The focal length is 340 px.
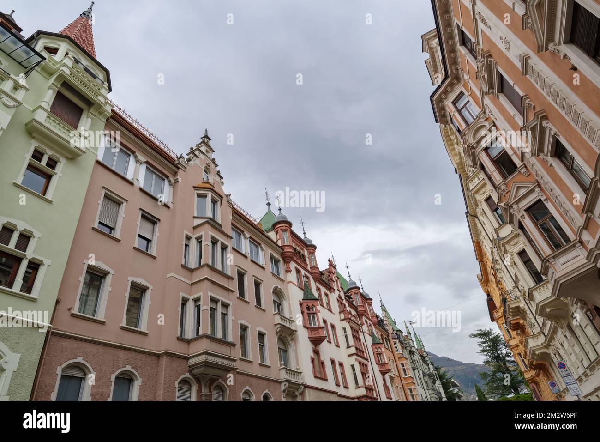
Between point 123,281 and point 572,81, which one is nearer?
point 572,81

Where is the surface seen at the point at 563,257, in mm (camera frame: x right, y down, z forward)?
(10702, 1498, 13773)

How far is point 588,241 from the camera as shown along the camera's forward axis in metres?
12.0

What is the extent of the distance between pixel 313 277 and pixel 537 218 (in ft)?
78.0

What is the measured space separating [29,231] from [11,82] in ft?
21.6

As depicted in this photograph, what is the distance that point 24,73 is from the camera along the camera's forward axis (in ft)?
49.6

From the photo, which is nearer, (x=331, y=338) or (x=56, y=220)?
(x=56, y=220)

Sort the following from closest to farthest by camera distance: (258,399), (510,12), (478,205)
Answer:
(510,12) → (258,399) → (478,205)

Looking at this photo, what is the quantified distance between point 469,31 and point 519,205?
9.34 meters

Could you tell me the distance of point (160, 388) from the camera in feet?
48.3

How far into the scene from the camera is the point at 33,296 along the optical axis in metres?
11.8

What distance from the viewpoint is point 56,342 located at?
12.2m

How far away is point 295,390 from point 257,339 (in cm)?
487

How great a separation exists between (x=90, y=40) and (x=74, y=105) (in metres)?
7.48

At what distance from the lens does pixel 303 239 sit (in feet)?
139

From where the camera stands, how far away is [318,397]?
87.7 feet

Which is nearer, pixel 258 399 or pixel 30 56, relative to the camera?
pixel 30 56

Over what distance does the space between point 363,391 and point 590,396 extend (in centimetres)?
1914

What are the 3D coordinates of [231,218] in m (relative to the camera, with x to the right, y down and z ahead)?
(-5.43, -0.18, 27.09)

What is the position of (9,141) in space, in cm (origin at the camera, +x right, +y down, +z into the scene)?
(-1159, -317, 1355)

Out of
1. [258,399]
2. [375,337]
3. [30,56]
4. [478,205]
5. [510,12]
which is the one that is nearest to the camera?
[510,12]

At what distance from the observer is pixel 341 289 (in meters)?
45.0

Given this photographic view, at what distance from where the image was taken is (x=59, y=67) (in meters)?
16.2
